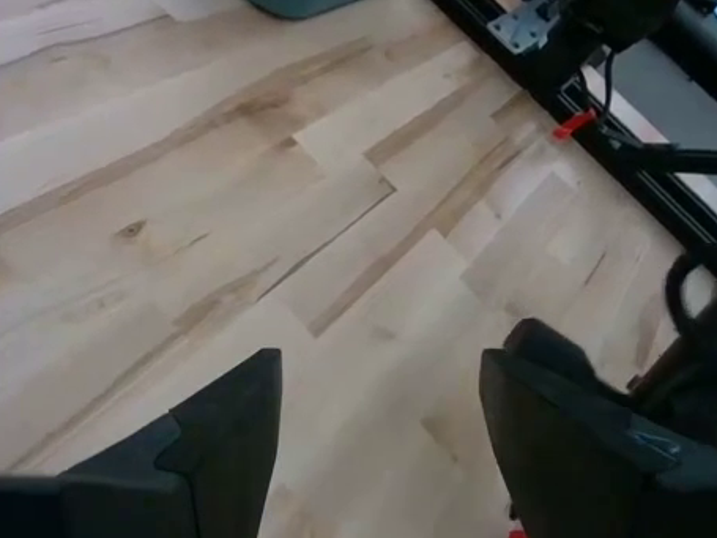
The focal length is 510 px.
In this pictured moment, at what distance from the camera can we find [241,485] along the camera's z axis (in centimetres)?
7.7

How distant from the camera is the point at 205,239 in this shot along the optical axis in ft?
1.097

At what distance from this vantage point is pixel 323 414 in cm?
31.2

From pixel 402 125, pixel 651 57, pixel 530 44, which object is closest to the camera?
pixel 402 125

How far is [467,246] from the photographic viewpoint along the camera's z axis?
0.443 meters

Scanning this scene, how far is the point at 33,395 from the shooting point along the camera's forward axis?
0.248 meters

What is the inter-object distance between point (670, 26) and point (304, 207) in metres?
0.791

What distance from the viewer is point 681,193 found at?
0.625 metres

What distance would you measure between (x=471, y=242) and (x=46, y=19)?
1.217ft

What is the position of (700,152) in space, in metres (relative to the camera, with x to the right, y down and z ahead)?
(0.364, -0.125, 0.559)

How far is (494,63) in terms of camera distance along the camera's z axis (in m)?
0.616

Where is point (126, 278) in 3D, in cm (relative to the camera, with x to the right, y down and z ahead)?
(-13.8, 0.6, 29.8)

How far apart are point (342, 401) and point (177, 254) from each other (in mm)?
140

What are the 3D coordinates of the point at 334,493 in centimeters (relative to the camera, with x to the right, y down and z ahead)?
(-1.4, 13.0, 29.2)

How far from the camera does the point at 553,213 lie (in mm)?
524

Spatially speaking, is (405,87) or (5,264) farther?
(405,87)

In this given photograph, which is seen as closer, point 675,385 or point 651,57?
point 675,385

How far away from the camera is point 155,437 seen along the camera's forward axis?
0.216 feet

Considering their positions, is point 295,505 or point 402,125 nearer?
point 295,505

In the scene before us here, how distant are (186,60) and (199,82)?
23 millimetres

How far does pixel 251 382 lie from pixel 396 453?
0.849 ft

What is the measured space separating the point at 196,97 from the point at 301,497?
0.295 meters

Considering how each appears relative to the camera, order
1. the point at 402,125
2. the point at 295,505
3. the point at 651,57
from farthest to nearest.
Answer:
the point at 651,57 > the point at 402,125 > the point at 295,505
